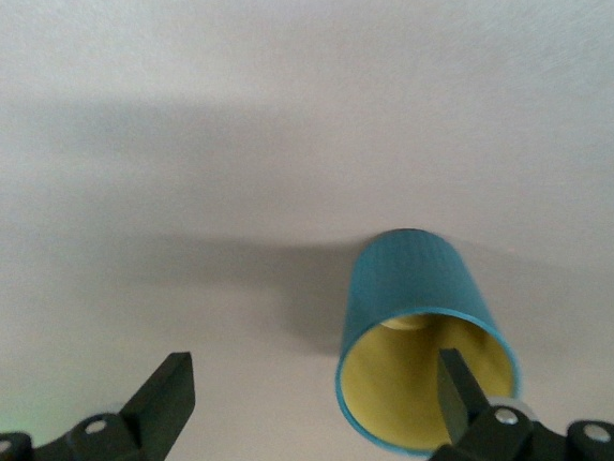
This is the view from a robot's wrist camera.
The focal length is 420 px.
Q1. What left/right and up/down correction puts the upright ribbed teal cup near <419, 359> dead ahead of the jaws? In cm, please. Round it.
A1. right 5 / down 4

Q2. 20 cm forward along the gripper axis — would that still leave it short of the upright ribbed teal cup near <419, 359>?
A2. no

